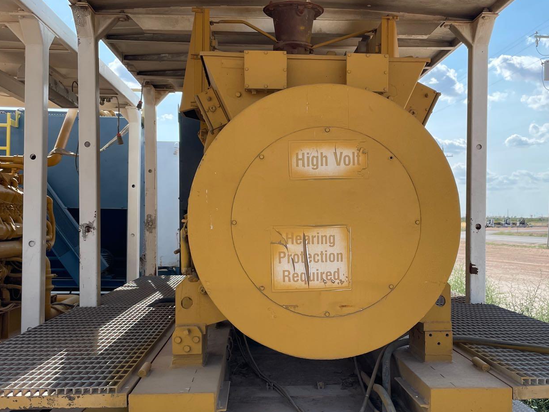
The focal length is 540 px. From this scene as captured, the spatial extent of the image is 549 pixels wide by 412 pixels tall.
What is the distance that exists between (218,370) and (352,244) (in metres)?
0.88

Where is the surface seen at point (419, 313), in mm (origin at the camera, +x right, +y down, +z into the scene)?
(672, 498, 2432)

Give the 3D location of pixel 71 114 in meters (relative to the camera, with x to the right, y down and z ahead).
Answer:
(-2.85, -1.28, 7.92)

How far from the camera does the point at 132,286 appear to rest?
5585 millimetres

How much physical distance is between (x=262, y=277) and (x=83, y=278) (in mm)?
2688

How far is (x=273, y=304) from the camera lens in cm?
238

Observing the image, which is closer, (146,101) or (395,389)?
(395,389)

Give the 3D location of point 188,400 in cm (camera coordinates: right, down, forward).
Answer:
(-35, 80, 219)

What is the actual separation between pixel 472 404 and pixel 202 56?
2.02 m

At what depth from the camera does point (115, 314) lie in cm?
406

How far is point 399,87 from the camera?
2679 mm

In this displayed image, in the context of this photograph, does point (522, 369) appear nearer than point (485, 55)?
Yes

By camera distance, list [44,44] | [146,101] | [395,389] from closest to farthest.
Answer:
1. [395,389]
2. [44,44]
3. [146,101]

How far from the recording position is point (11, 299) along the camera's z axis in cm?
715

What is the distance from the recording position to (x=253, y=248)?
238cm

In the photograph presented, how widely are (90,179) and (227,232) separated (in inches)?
98.5

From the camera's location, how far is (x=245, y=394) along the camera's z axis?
296 centimetres

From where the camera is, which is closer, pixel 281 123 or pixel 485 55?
pixel 281 123

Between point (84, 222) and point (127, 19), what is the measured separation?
1745 millimetres

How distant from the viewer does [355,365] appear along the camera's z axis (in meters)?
3.19

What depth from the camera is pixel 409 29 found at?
4.85 metres

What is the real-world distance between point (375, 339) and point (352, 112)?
1.03 m

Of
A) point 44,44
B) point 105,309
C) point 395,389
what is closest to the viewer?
point 395,389
